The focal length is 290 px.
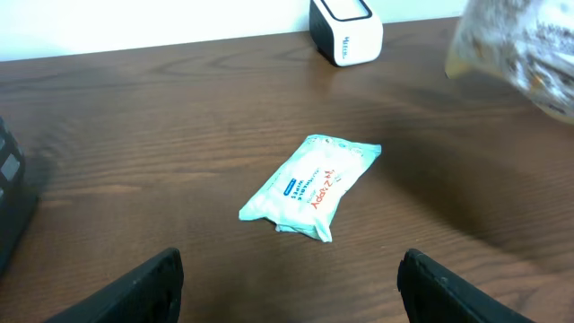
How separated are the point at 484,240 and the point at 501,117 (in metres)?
0.212

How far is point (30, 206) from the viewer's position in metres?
0.258

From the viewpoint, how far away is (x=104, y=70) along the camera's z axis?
0.458 metres

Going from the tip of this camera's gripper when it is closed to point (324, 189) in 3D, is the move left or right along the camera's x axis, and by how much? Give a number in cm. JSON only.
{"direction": "right", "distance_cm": 3.1}

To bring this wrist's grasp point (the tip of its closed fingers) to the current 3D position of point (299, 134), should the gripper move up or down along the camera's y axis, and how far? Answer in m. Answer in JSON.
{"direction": "up", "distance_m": 0.067}

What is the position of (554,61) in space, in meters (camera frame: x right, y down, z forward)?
(0.127, -0.048, 0.138)

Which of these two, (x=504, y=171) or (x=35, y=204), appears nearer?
(x=35, y=204)

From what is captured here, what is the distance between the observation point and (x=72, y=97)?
1.318 feet

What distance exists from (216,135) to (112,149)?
11.6cm

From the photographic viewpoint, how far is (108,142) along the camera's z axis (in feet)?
1.093

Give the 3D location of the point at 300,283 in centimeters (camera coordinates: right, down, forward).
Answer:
(0.9, 9.1, 21.7)

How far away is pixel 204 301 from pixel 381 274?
13.3 cm

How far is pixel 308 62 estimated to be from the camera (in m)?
0.481

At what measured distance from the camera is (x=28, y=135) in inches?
13.45

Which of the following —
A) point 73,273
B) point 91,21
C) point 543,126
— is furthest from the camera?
point 91,21

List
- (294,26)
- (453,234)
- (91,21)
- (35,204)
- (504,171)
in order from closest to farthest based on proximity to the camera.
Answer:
(453,234) → (35,204) → (504,171) → (91,21) → (294,26)

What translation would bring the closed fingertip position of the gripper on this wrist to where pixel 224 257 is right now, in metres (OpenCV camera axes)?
(-0.050, 0.042, 0.137)

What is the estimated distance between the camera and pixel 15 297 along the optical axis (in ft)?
0.686

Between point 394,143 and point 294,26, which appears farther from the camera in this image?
point 294,26

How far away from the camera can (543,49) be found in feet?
0.459

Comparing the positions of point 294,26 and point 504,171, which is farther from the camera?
point 294,26

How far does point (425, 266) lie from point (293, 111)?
1.036ft

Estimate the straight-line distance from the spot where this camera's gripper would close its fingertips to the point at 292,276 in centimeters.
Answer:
13.7

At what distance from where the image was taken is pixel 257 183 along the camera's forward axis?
0.289 m

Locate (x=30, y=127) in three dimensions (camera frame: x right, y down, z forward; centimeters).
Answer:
(-31.6, -4.2, 35.2)

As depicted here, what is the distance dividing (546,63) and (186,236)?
26.1cm

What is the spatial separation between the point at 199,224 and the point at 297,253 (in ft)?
0.292
